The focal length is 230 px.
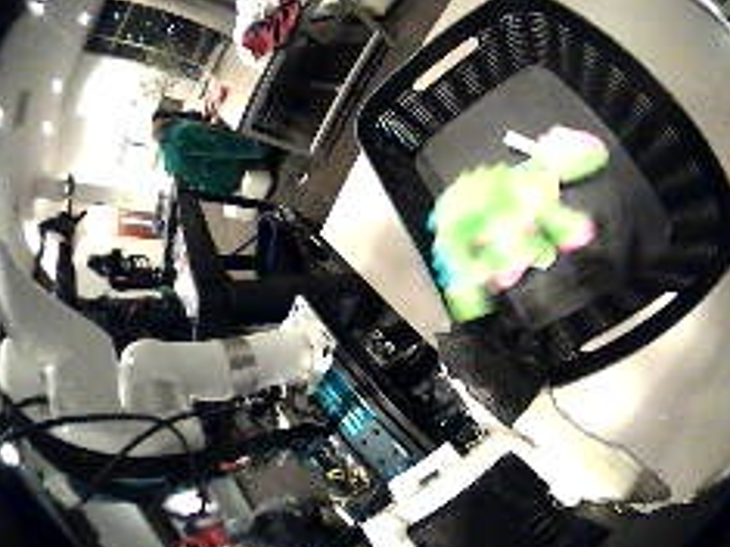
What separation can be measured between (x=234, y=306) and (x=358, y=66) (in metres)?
1.428

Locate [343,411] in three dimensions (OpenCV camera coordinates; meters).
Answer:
(-0.043, 0.262, 0.415)

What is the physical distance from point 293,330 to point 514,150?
48.3cm

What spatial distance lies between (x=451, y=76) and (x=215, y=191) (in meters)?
1.927

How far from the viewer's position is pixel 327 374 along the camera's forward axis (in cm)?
43.0

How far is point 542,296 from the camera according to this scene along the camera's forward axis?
0.251m

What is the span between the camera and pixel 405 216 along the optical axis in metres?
0.238

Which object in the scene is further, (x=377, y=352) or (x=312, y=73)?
(x=312, y=73)

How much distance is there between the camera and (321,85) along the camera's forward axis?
1428 millimetres

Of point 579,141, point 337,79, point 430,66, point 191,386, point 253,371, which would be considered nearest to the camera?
point 579,141

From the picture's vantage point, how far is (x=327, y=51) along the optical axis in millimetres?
1426

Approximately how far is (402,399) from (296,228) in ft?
3.598

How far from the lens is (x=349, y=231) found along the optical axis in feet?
1.510

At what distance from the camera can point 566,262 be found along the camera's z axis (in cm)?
22.8

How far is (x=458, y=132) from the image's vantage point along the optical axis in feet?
0.995

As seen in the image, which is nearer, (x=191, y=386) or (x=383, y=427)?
(x=191, y=386)

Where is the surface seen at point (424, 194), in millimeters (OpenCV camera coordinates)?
(85, -113, 317)

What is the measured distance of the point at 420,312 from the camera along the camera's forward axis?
372 millimetres

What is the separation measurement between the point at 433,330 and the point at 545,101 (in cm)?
38.7

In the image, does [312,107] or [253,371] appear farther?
[312,107]

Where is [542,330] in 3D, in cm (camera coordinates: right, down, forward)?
(21.6, 7.8, 24.3)

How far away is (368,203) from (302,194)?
136.1cm

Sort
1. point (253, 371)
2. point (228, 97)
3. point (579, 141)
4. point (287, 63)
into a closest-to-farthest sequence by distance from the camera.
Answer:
1. point (579, 141)
2. point (253, 371)
3. point (228, 97)
4. point (287, 63)
